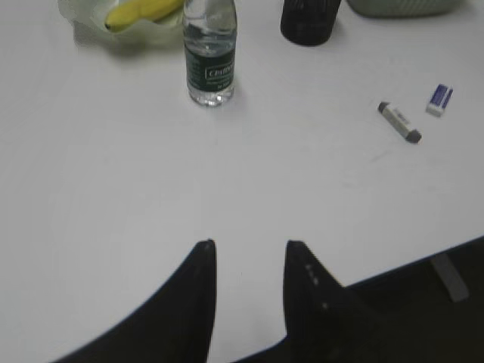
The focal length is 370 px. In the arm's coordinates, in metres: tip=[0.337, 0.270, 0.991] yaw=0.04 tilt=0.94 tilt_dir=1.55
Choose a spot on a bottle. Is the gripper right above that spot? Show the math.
Bottle: pixel (209, 19)
Going straight down, the gripper lands at: (221, 357)
Gap right in the picture ≈ -0.028 m
Gap up in the picture ≈ 0.290 m
Picture right, in the arm's axes = (cos(yaw), sin(yaw)) = (cos(0.04), sin(0.04)) = (0.999, 0.040)
Picture up, in the arm's axes = (-sin(yaw), cos(yaw)) = (-0.040, 0.999)
Move = gap right × picture right + gap up × picture up = -0.028 × (0.999, 0.040) + 0.290 × (-0.040, 0.999) = (-0.040, 0.289) m
Target = tip + move = (0.337, 0.270) + (-0.040, 0.289) = (0.297, 0.559) m
Length of the move = √((-0.040)² + 0.289²) = 0.292 m
Lined up (within 0.02 m)? 0.292 ≥ 0.02, so no
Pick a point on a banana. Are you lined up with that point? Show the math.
Banana: pixel (118, 13)
Going straight down, the gripper lands at: (221, 357)
Gap right in the picture ≈ -0.145 m
Gap up in the picture ≈ 0.375 m
Picture right, in the arm's axes = (cos(yaw), sin(yaw)) = (cos(0.04), sin(0.04)) = (0.999, 0.040)
Picture up, in the arm's axes = (-sin(yaw), cos(yaw)) = (-0.040, 0.999)
Move = gap right × picture right + gap up × picture up = -0.145 × (0.999, 0.040) + 0.375 × (-0.040, 0.999) = (-0.160, 0.369) m
Target = tip + move = (0.337, 0.270) + (-0.160, 0.369) = (0.177, 0.639) m
Length of the move = √((-0.160)² + 0.369²) = 0.402 m
Lined up (within 0.02 m)? 0.402 ≥ 0.02, so no
